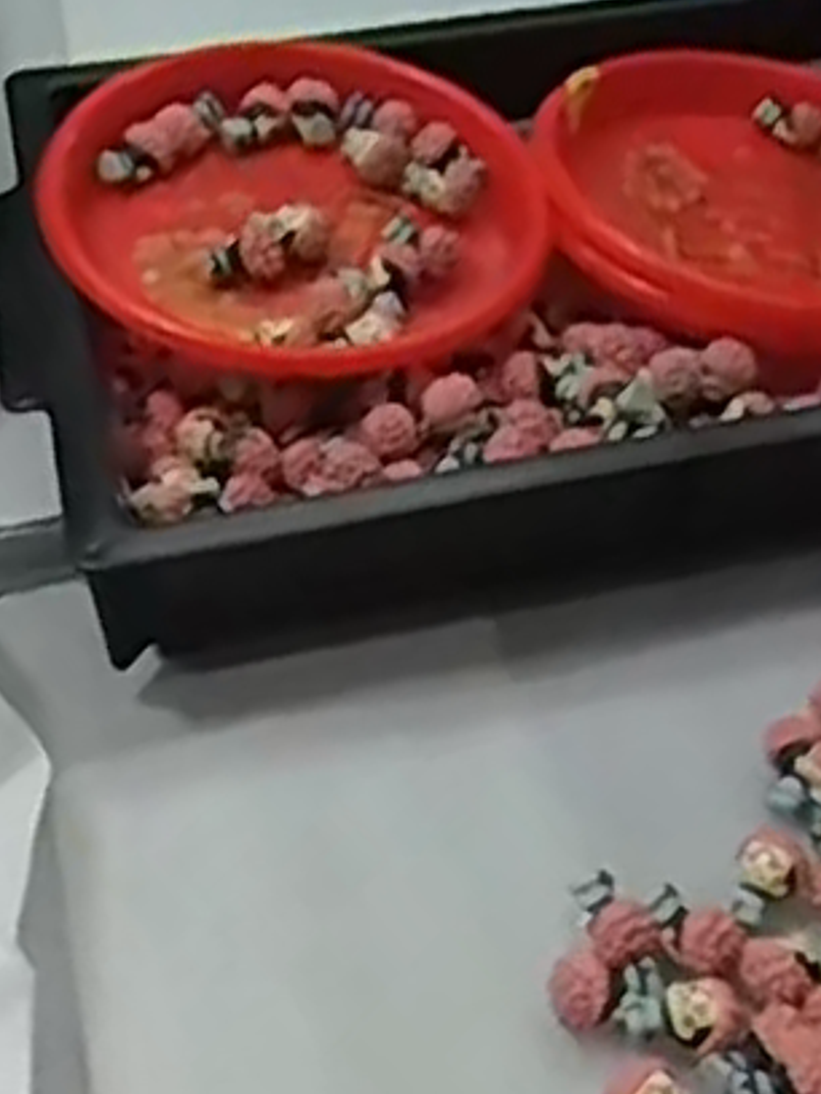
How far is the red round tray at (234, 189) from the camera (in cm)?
62.0
